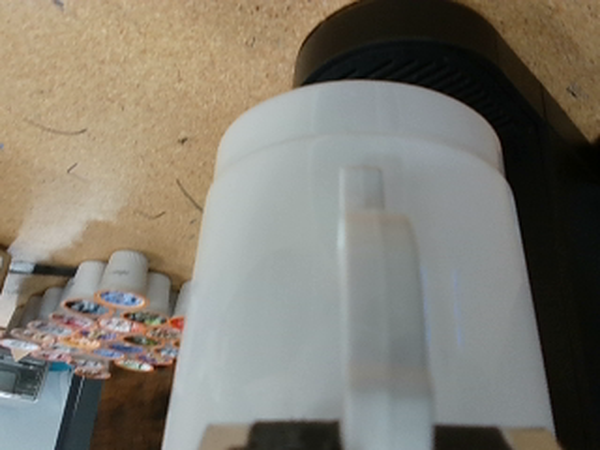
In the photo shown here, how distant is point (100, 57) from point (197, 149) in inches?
3.67

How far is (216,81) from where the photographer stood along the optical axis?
339mm

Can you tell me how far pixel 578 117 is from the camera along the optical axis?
1.139 feet

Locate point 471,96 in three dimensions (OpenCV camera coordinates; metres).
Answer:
(0.082, -0.065, 0.292)

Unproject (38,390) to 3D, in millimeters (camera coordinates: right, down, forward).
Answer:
(-1122, 691, 2388)

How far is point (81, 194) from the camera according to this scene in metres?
0.465

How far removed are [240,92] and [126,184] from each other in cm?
15.2

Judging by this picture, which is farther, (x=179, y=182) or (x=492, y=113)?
(x=179, y=182)

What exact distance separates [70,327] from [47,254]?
0.347ft

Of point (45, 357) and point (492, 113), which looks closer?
point (492, 113)

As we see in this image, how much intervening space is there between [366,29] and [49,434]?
8.787 feet

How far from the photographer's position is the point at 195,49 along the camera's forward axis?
1.044 ft

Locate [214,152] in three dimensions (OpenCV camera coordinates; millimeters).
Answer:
(-67, -50, 402)

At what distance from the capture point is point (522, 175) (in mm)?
305

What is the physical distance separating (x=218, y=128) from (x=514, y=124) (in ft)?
0.603

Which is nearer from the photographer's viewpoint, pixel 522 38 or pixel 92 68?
pixel 522 38

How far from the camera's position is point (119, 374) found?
2.776 feet

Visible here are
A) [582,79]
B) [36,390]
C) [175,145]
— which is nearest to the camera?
[582,79]

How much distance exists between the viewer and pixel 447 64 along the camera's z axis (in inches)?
10.78

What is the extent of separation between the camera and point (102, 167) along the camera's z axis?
429mm

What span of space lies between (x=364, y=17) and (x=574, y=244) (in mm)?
151

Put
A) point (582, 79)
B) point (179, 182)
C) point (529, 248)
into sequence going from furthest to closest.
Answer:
point (179, 182) > point (582, 79) > point (529, 248)

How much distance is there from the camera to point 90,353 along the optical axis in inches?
28.82
